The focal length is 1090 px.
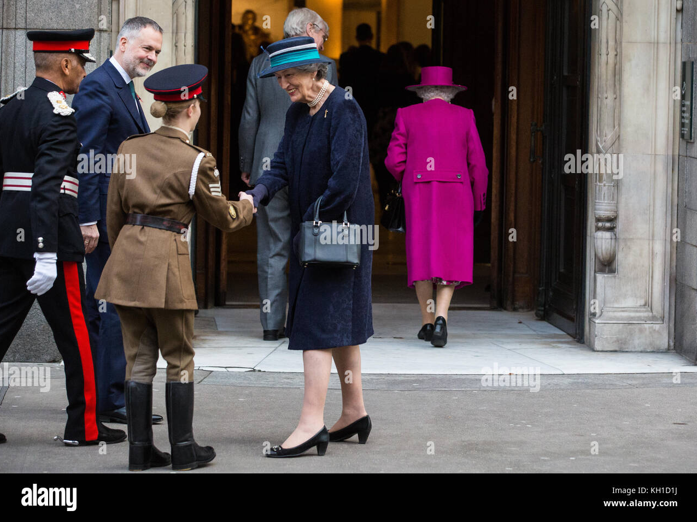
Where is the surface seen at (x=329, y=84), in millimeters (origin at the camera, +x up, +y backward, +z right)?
(792, -4910, -86)

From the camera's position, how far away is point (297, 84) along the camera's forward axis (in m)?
4.79

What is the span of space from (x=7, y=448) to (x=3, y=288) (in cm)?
72

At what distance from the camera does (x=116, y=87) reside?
5321mm

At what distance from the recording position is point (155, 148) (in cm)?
441

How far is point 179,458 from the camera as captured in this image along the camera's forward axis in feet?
14.7

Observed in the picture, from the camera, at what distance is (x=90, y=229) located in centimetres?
516

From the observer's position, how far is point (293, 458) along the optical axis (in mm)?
4770

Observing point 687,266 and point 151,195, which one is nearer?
point 151,195

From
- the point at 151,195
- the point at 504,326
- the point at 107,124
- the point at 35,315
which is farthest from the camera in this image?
the point at 504,326

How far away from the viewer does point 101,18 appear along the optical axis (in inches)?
272

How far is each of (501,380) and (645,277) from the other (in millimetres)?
1549

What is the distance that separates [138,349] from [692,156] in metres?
4.20

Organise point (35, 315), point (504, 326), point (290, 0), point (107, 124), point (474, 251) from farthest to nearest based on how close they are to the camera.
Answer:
1. point (290, 0)
2. point (474, 251)
3. point (504, 326)
4. point (35, 315)
5. point (107, 124)

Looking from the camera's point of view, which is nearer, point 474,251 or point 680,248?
point 680,248

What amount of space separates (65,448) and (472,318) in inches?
183

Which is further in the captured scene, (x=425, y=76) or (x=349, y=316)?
(x=425, y=76)

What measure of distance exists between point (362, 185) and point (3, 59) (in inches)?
123

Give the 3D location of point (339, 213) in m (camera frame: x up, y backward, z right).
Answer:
(0.21, -4.72, -0.04)

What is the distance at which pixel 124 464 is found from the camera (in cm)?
463

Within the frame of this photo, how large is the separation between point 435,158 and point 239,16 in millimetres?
7470

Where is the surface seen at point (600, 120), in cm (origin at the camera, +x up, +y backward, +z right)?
(94, -734, 169)

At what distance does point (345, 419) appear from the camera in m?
5.08
